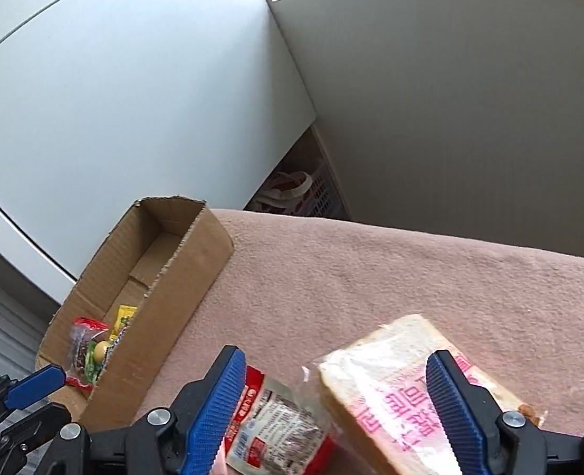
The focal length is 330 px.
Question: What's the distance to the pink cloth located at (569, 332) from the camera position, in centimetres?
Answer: Around 15.6 cm

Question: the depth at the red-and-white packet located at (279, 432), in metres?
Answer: Around 0.193 m

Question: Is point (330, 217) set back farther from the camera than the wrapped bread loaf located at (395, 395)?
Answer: Yes

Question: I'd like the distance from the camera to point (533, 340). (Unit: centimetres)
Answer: Around 16.8 cm

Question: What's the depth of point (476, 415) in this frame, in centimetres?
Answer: Around 6.5 cm

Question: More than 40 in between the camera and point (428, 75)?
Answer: No

